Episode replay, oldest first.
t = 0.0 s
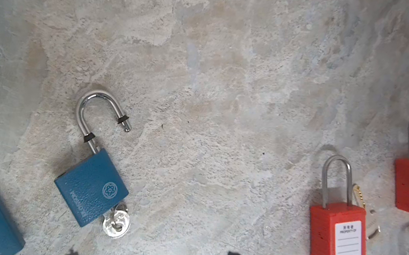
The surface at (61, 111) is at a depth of 169 millimeters.
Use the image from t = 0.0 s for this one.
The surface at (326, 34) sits 263 millimeters from the camera.
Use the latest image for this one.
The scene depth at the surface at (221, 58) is 219 millimeters.
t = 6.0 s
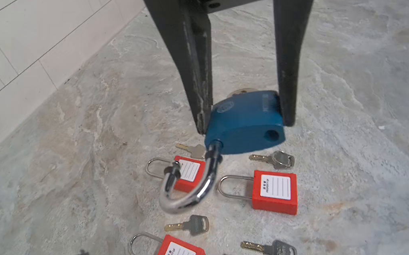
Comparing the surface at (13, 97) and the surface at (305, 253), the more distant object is the surface at (13, 97).
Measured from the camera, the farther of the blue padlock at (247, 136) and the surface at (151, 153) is the surface at (151, 153).
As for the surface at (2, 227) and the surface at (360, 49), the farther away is the surface at (360, 49).
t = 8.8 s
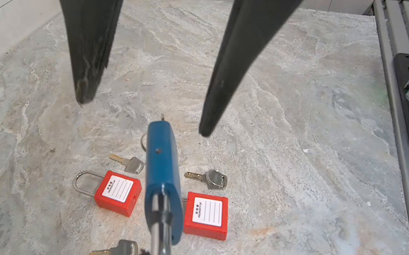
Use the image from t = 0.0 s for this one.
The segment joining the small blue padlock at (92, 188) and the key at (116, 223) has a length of 32 millimeters.
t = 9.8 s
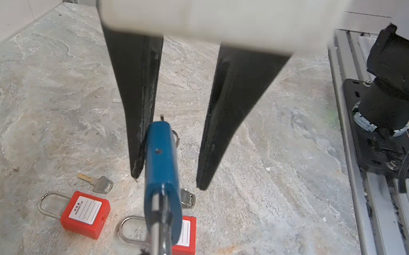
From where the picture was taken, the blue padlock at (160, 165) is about 100 millimeters away.
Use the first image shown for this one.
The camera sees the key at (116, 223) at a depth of 184 millimeters.
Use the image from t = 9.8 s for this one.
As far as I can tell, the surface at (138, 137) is 118 millimeters from the camera.
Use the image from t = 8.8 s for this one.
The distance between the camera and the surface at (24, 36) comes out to 585 millimeters.
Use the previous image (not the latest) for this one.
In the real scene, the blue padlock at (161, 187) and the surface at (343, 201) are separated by 312 millimeters, point to point.
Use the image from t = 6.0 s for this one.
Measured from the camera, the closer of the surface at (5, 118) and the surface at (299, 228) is the surface at (299, 228).
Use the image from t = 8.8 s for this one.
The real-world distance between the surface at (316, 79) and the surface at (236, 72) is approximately 428 millimeters.
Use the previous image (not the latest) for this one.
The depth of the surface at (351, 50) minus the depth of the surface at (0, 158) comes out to 194 millimeters.
